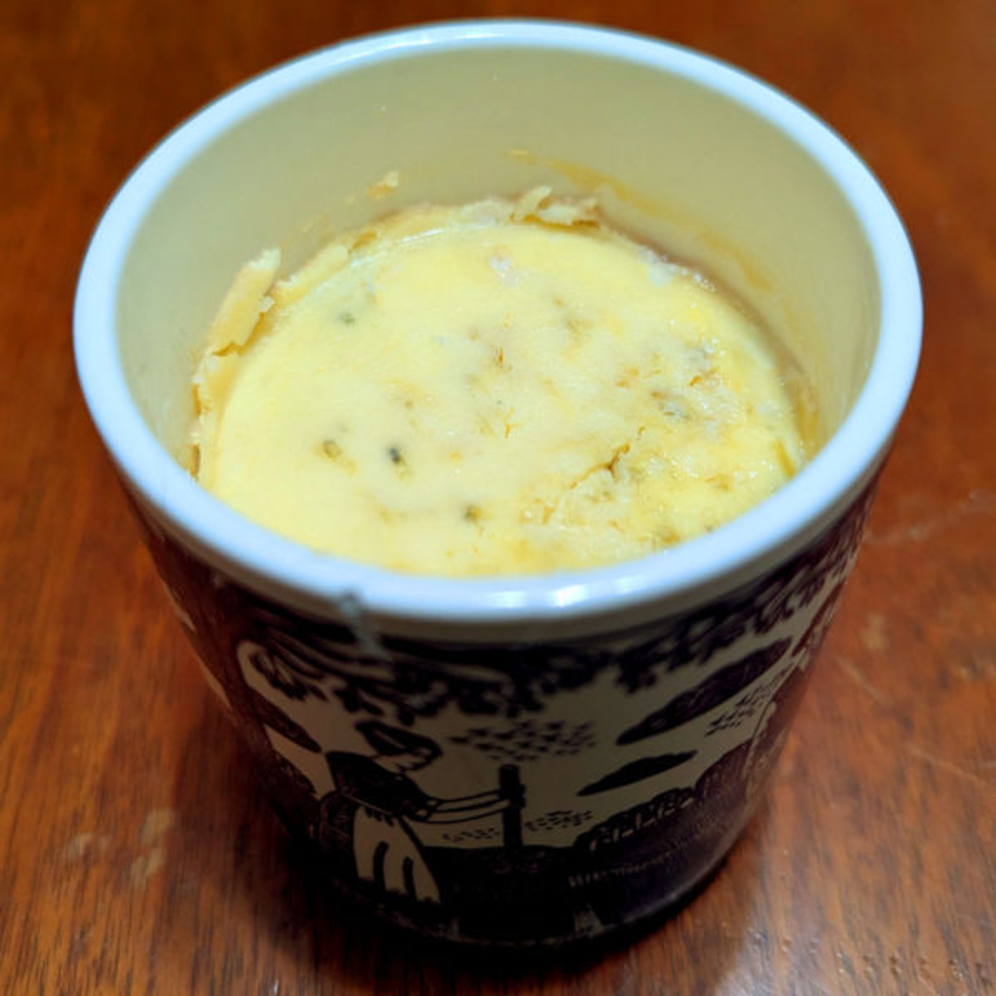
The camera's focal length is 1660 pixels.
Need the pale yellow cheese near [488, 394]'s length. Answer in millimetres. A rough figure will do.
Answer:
72 millimetres.
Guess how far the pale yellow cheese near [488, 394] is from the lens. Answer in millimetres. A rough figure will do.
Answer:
200 millimetres.
